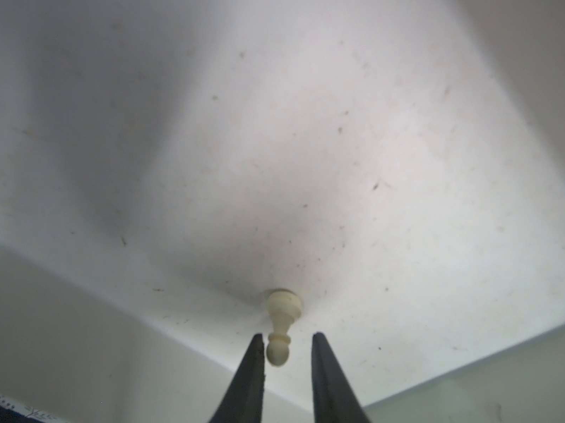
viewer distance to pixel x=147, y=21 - 0.062 m
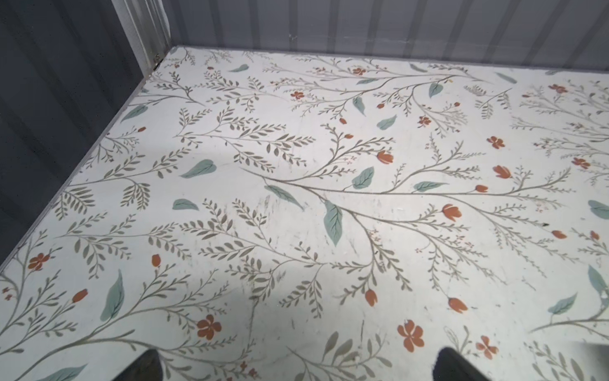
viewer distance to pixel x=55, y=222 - 0.214 m
